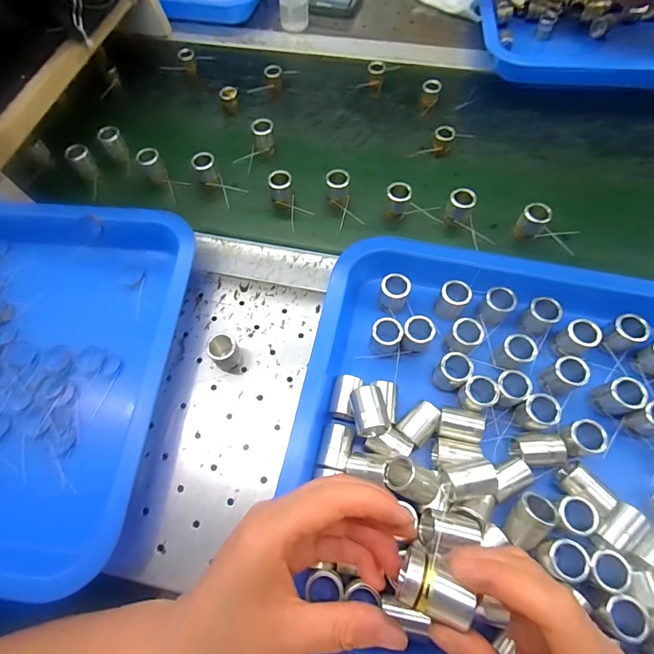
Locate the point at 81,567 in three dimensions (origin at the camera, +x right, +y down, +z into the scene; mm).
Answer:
(-156, 153, 244)

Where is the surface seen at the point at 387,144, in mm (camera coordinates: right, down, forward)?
(66, -202, 443)

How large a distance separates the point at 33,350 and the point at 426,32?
59.6 cm

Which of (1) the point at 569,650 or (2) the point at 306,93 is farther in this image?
(2) the point at 306,93

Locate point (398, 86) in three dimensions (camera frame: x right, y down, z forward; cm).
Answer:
(8.4, -28.4, 47.4)

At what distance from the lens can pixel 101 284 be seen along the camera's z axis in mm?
348

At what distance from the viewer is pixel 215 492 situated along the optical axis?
0.288 m

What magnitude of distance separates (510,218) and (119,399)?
39.6 centimetres

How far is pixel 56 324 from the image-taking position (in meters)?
0.330

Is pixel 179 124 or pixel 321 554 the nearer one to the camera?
pixel 321 554

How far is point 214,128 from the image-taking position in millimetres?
453

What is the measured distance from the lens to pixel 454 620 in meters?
0.167

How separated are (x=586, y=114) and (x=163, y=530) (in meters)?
0.595

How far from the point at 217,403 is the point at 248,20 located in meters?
0.520

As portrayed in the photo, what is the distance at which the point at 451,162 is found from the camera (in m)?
0.433

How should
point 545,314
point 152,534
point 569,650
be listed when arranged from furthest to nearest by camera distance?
1. point 545,314
2. point 152,534
3. point 569,650

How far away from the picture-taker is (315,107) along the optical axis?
0.464 m

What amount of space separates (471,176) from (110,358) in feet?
1.292

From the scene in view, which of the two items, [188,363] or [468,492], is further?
[188,363]

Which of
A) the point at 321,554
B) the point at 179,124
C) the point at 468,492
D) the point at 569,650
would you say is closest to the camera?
the point at 569,650

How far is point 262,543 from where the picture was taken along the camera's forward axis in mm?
174

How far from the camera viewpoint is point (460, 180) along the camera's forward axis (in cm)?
42.1

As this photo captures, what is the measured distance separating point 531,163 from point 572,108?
0.113 metres
